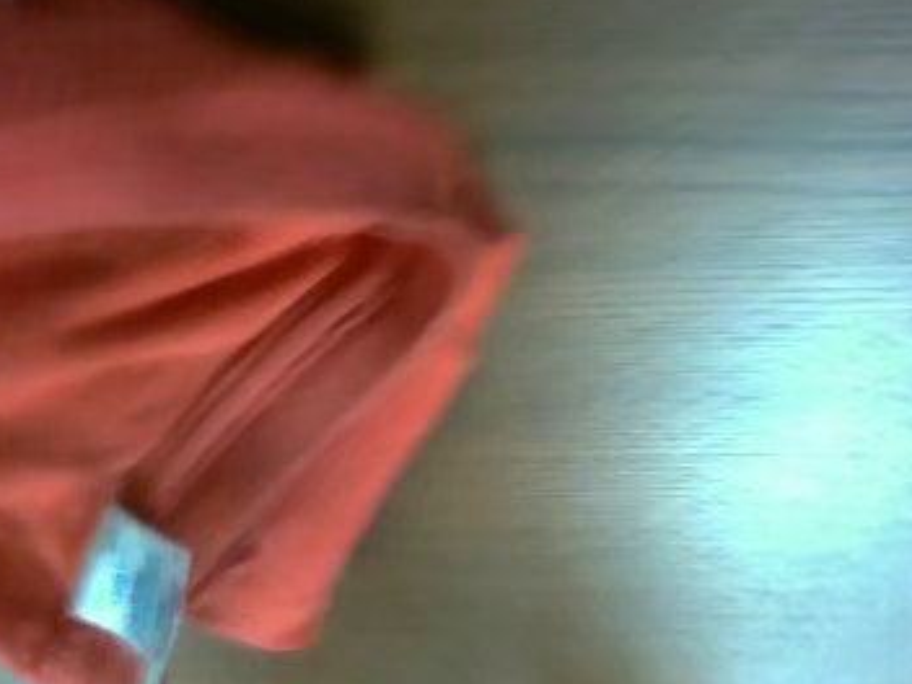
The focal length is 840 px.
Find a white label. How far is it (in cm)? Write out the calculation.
Position in the image: (133, 579)
Opposite edges: (77, 590), (176, 619)
Apparent size = √((176 - 77)² + (619 - 590)²) = 103 px
Real size ≈ 2.4 cm
Distance = focal length × real size / apparent size = 840 × 2.4 / 103 = 19.6 cm
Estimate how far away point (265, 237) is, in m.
0.161
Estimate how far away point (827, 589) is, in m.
0.250
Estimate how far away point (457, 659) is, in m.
0.282
